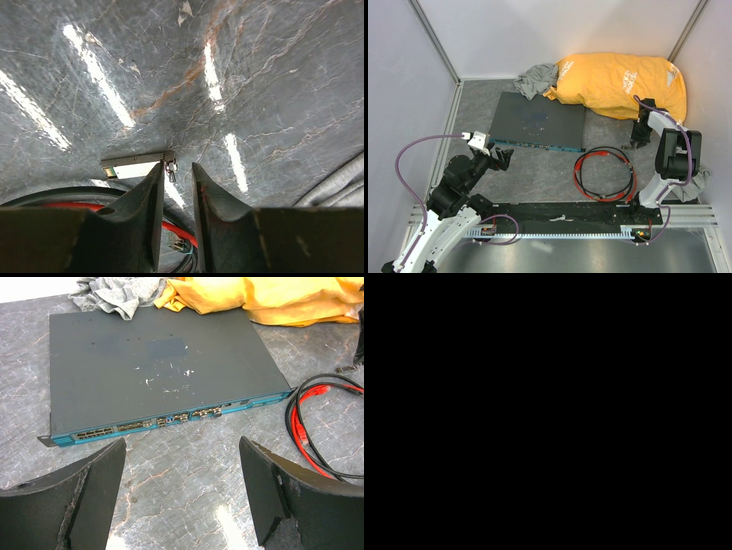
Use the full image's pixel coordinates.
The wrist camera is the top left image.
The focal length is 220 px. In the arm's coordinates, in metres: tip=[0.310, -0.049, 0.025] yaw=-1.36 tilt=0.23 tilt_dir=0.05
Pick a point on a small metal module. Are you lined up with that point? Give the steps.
Small metal module: at (134, 167)
Spot straight below the gripper: (177, 152)
Offset right in the image ~ -0.031 m
Offset up in the image ~ -0.009 m
Image right, in the arm's axes = (cos(yaw), sin(yaw)) = (cos(-1.36), sin(-1.36)) = (0.209, -0.978)
Image up, in the arm's axes = (-sin(yaw), cos(yaw)) = (0.978, 0.209)
Move = offset right * image right + offset up * image up = -0.031 * (0.209, -0.978) + (-0.009) * (0.978, 0.209) = (-0.015, 0.028) m
Goal = tip + move = (0.310, -0.049) + (-0.015, 0.028) = (0.295, -0.021) m
Distance to move = sqrt((-0.015)**2 + 0.028**2) = 0.032 m
Lined up (within 0.02 m)? 0.032 >= 0.02, so no
